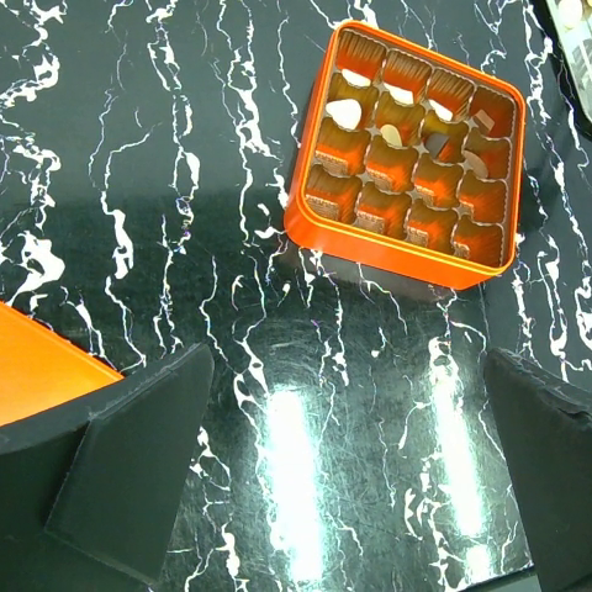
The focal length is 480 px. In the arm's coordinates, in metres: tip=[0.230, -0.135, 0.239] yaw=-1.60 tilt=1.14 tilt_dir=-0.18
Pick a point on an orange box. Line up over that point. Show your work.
Orange box: at (403, 104)
Where the gripper would land: (252, 398)
Gap right in the picture ≈ 0.107 m
Gap up in the picture ≈ 0.251 m
Picture right, in the arm's axes = (cos(yaw), sin(yaw)) = (cos(-1.60), sin(-1.60)) = (-0.029, -1.000)
Picture up, in the arm's axes = (-sin(yaw), cos(yaw)) = (1.000, -0.029)
Move = gap right * picture right + gap up * picture up = 0.107 * (-0.029, -1.000) + 0.251 * (1.000, -0.029) = (0.248, -0.114) m
Target = tip + move = (0.230, -0.135) + (0.248, -0.114) = (0.478, -0.249) m
Length of the move = sqrt(0.248^2 + (-0.114)^2) = 0.273 m
Lined up before moving (within 0.02 m)? 0.273 >= 0.02, so no
